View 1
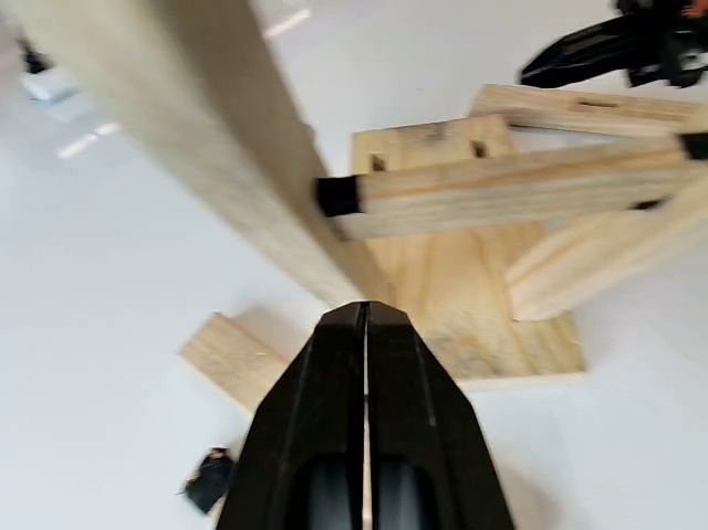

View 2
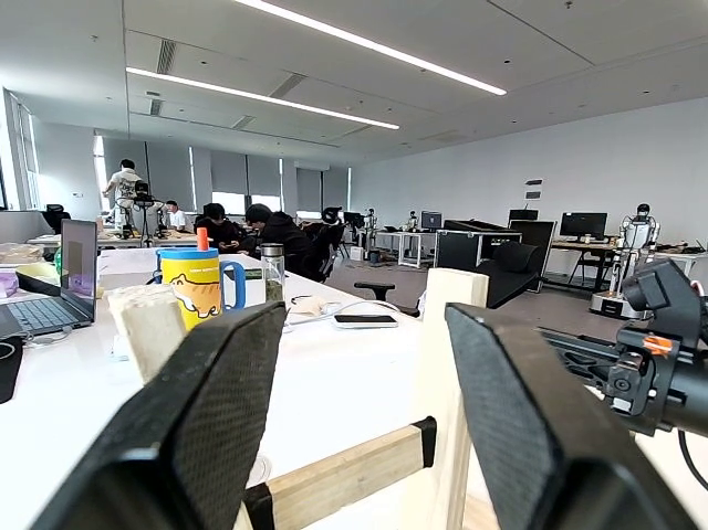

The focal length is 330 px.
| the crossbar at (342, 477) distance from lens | 167 millimetres |
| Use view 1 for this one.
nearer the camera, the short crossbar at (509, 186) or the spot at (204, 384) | the short crossbar at (509, 186) |
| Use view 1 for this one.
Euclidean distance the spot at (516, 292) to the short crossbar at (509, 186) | 108 millimetres |
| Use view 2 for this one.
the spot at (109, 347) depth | 656 millimetres |
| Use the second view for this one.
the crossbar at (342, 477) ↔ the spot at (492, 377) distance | 129 millimetres |
